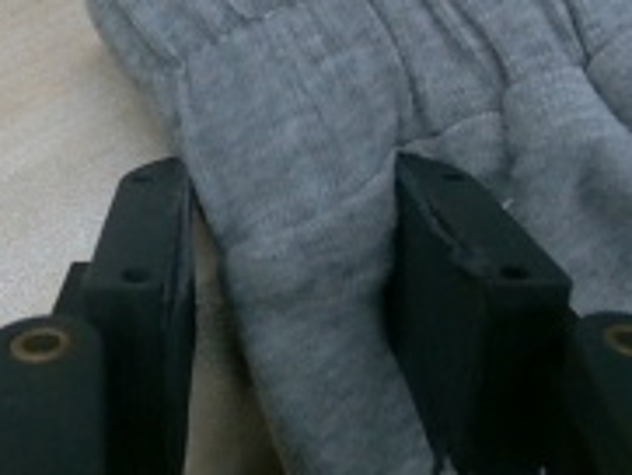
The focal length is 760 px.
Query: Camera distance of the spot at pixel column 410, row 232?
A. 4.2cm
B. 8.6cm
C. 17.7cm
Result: B. 8.6cm
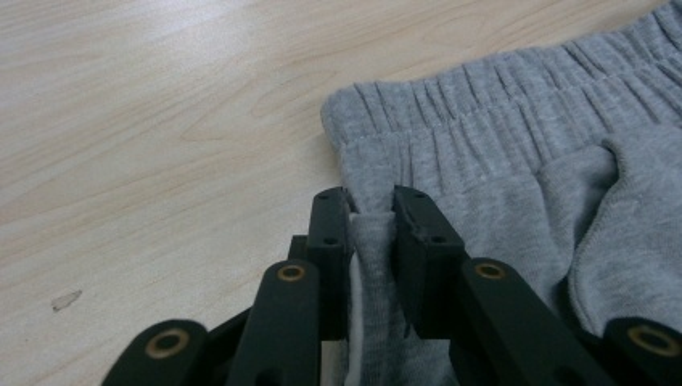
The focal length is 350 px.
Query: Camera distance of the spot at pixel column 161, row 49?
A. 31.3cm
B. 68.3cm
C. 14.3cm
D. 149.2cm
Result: C. 14.3cm
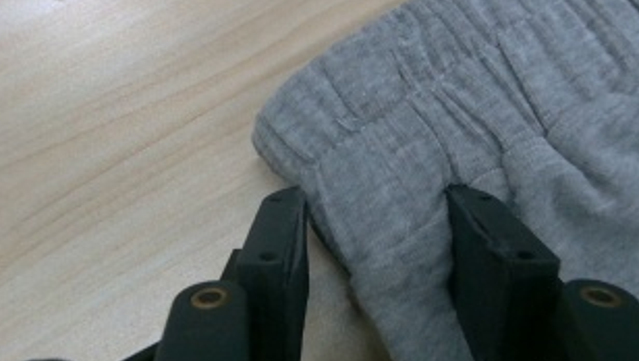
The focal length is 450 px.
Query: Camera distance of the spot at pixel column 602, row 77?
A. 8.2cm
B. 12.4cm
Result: B. 12.4cm
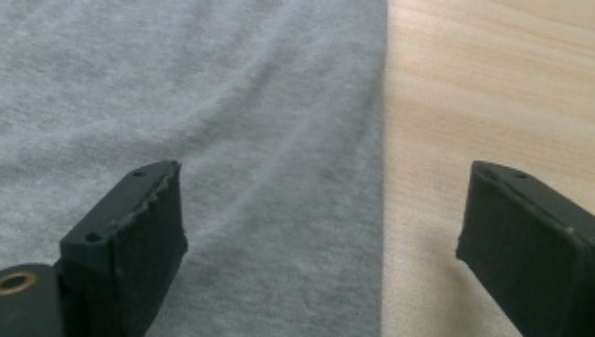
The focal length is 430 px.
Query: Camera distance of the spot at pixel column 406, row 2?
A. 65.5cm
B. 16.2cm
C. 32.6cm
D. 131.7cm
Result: B. 16.2cm
